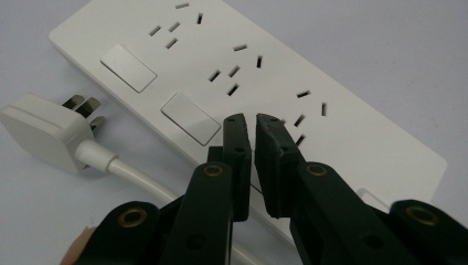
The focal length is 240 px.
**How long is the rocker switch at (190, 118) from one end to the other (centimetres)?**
~2.9 centimetres.

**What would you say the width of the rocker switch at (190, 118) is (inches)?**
~0.5 inches.

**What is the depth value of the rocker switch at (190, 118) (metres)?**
~0.121 metres.

